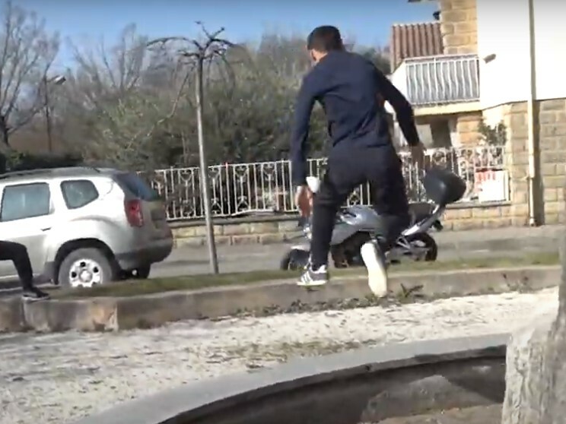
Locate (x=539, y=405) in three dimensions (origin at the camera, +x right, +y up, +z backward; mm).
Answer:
(876, -661, -3576)

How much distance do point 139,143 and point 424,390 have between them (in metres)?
20.0

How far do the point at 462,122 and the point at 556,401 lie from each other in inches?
939

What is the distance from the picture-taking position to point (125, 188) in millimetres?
13959

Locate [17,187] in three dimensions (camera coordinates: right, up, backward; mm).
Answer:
(-3541, 330, -14236)

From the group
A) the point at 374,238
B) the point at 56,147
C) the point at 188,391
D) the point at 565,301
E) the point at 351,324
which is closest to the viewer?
the point at 565,301

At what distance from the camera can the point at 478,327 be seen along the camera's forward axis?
788 centimetres

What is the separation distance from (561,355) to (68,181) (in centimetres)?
1128

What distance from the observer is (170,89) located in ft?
81.3

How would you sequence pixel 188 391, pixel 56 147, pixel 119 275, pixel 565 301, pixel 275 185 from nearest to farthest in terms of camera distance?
1. pixel 565 301
2. pixel 188 391
3. pixel 119 275
4. pixel 275 185
5. pixel 56 147

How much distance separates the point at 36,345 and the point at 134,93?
2073 centimetres

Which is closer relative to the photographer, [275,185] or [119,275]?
[119,275]

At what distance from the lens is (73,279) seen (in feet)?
44.6

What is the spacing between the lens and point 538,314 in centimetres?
388

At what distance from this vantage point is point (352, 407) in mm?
5276

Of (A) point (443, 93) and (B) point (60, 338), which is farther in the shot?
(A) point (443, 93)

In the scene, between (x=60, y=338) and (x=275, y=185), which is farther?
(x=275, y=185)

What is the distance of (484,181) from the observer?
2238 cm

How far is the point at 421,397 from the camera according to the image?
5.44 m

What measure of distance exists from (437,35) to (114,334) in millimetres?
30333

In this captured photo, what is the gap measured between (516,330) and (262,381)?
1572 mm

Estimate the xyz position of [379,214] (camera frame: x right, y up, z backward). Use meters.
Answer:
(0.51, -0.01, -5.53)

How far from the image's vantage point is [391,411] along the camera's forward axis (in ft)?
17.5
